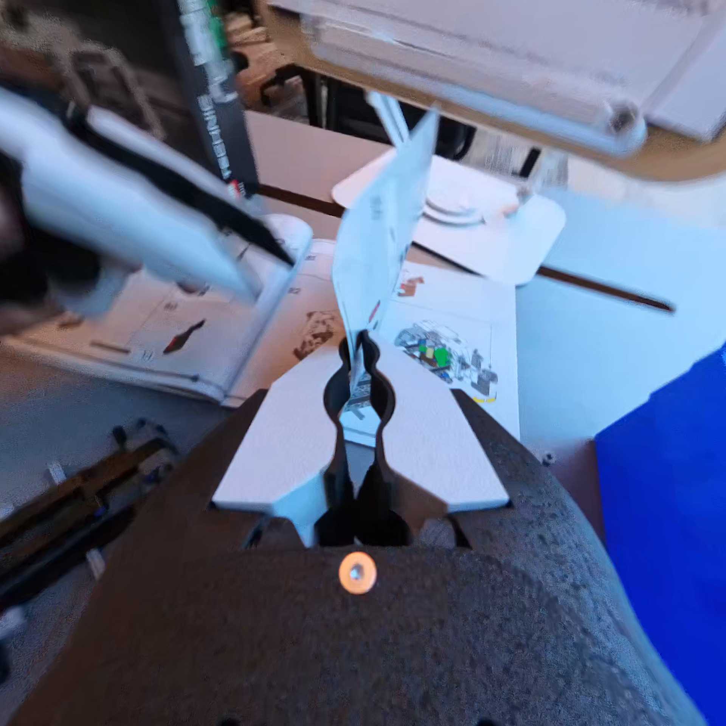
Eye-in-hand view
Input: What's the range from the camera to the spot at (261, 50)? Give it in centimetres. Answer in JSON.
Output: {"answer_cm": 217.7}
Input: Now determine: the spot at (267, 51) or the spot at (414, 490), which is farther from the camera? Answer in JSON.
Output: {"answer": "spot at (267, 51)"}
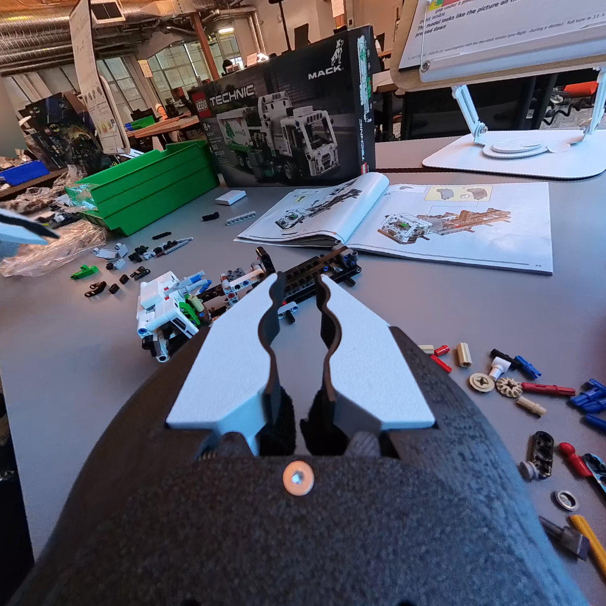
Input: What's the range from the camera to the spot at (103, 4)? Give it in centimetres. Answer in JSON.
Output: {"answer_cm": 471.2}
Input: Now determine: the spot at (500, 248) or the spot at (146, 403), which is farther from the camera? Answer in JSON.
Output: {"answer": "spot at (500, 248)"}
